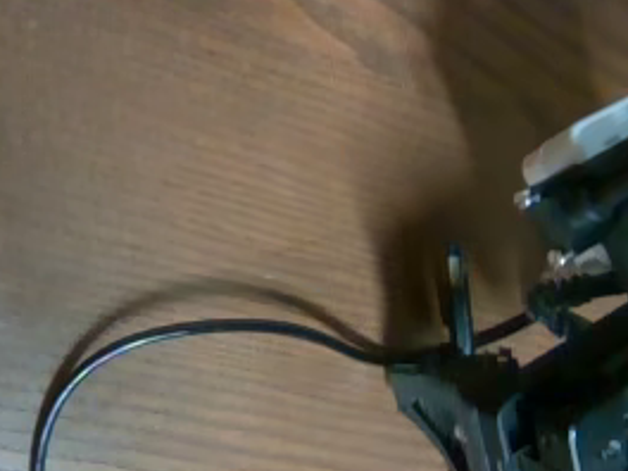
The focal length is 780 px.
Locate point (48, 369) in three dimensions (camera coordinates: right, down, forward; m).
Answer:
(-0.088, 0.045, 0.246)

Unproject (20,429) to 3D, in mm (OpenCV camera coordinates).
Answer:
(-98, 65, 243)

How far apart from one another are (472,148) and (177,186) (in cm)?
12.6

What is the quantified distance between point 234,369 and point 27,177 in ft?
0.34

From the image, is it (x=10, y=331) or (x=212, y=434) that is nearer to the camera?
(x=10, y=331)

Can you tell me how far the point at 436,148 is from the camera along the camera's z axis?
12.46 inches

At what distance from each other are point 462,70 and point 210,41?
107 mm

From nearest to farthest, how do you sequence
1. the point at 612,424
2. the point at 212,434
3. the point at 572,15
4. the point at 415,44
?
the point at 612,424 → the point at 212,434 → the point at 415,44 → the point at 572,15

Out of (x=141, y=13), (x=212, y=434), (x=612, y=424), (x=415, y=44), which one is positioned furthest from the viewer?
(x=415, y=44)

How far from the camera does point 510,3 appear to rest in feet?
1.07

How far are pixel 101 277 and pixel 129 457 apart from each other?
67mm

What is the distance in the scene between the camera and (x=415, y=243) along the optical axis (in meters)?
0.32

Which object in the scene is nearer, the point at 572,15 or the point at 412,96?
the point at 412,96

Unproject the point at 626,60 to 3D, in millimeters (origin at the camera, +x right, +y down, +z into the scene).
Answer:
(131, -74, 362)

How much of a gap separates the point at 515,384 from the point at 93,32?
16.6cm

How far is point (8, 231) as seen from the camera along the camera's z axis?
234mm

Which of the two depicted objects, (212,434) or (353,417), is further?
(353,417)

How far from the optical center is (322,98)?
0.29 meters

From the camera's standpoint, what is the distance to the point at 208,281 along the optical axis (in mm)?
273

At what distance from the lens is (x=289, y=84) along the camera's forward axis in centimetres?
27.9

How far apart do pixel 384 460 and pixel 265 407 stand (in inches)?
2.52

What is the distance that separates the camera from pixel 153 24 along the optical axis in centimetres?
25.1

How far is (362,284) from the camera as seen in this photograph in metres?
0.31
